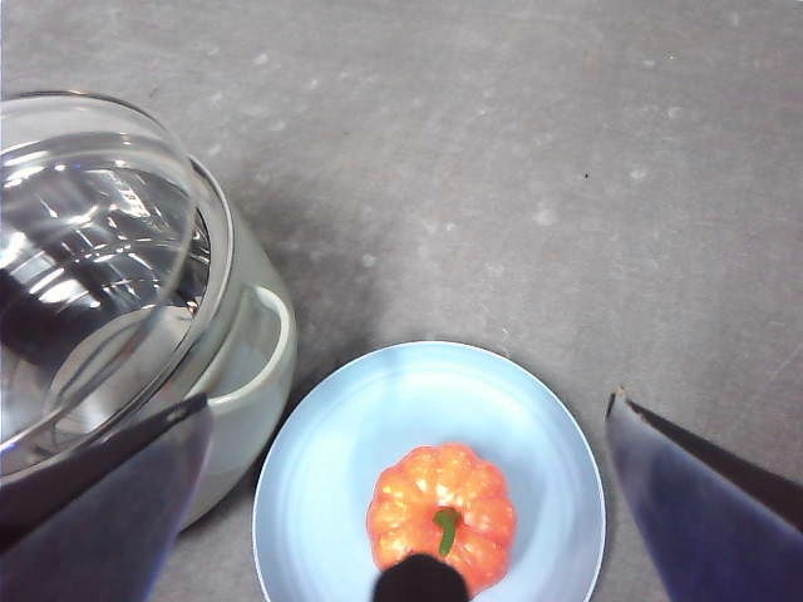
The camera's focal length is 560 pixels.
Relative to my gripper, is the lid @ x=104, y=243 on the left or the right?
left
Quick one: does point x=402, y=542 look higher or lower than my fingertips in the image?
lower
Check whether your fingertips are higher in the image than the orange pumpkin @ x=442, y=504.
yes
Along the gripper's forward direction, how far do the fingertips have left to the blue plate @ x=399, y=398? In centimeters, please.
21.5 cm
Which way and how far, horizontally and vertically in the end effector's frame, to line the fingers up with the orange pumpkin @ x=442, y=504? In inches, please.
0.6 in right; 5.1 in down
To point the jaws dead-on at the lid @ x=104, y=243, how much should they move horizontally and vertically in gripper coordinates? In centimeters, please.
21.0 cm left; 3.3 cm down
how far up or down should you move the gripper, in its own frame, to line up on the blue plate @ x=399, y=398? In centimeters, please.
12.7 cm down
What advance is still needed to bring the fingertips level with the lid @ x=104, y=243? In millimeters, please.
263 mm
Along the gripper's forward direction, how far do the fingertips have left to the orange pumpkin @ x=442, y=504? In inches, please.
4.6 in
